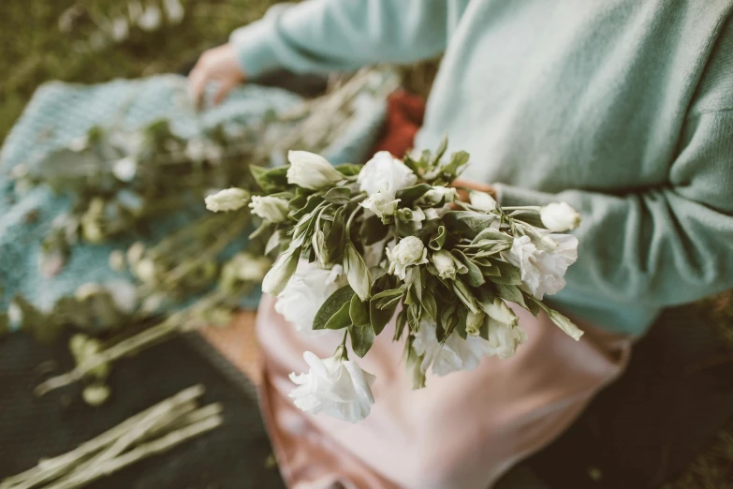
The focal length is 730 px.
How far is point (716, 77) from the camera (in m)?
0.723
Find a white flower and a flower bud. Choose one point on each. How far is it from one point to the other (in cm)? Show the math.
White flower: at (333, 388), depth: about 57.4 cm
Flower bud: at (311, 170), depth: about 61.4 cm
Gap across the image: about 17.5 cm
Depth gap = 61.4 - 57.4 = 4.0 cm
Straight-line distance = sqrt(gap across the image^2 + depth gap^2) = sqrt(17.5^2 + 4.0^2) = 18.0 cm
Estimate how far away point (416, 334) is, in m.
0.631
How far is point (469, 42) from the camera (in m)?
0.902
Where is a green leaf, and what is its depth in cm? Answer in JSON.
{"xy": [357, 272], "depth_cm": 58.5}
